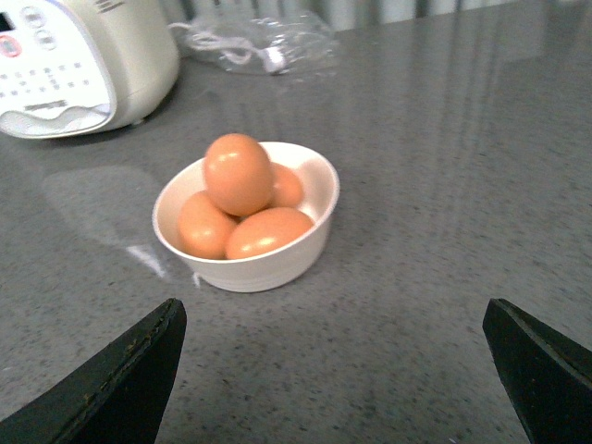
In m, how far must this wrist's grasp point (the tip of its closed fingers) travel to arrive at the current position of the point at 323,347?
0.108

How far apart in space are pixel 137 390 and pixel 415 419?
5.38 inches

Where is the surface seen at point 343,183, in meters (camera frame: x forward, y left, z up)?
(0.302, -0.038, 0.035)

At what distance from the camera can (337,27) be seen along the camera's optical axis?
24.21 inches

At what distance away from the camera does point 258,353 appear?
0.201 m

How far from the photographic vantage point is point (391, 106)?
388 millimetres

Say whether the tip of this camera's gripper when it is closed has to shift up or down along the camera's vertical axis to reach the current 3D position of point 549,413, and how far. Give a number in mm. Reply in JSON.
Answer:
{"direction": "down", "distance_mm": 17}

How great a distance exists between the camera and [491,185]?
0.906 ft

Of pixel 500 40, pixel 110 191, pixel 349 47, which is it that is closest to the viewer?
pixel 110 191

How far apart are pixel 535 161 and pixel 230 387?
0.280 metres

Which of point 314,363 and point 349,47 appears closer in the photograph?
point 314,363

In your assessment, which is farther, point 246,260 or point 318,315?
point 318,315

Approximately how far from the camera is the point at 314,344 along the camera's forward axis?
0.201 m

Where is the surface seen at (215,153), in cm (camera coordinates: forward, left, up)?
(20.3, 4.5, 4.1)

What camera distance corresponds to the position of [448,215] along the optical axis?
25.9 centimetres

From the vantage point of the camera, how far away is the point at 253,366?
0.196 meters

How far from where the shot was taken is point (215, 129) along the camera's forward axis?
404 millimetres

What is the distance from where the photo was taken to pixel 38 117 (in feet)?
1.233

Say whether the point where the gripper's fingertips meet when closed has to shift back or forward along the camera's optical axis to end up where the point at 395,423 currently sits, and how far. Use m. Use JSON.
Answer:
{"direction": "forward", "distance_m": 0.067}

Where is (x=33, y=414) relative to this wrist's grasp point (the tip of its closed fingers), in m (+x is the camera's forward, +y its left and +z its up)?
(-0.040, 0.052, -0.009)

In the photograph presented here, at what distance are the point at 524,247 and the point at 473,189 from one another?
6.3cm

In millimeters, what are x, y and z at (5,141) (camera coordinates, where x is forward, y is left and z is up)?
(457, 366, 107)

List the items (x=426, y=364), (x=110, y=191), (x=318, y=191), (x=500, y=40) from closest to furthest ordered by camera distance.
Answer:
(x=426, y=364) → (x=318, y=191) → (x=110, y=191) → (x=500, y=40)

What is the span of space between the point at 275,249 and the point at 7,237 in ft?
0.851

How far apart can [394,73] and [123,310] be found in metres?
0.399

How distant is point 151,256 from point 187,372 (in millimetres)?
102
